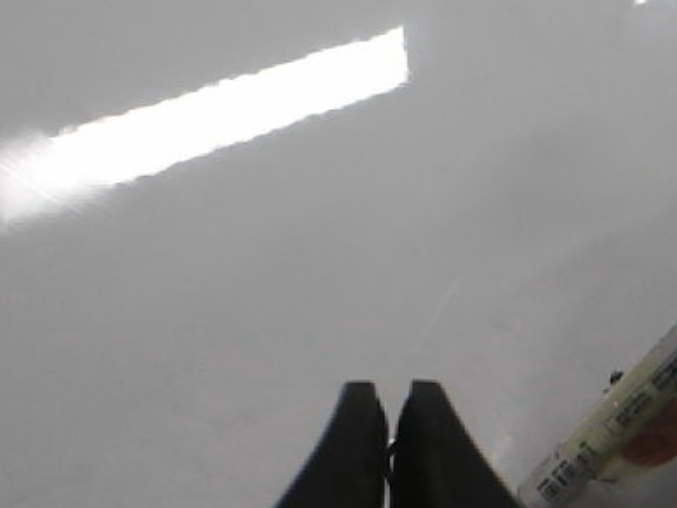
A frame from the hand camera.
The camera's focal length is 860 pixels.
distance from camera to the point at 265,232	32.7 centimetres.
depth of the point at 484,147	36.5 centimetres.
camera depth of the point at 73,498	28.0 centimetres.
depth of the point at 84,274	30.6 centimetres.
